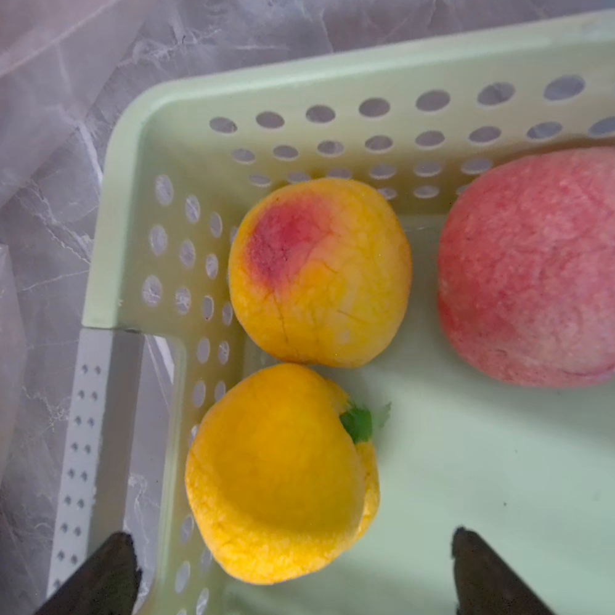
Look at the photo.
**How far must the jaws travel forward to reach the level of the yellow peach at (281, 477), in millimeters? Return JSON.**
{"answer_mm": 24}

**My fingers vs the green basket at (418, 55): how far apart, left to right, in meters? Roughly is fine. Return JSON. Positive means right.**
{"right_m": 0.03}

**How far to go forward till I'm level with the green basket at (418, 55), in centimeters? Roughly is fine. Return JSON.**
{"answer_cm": 5}

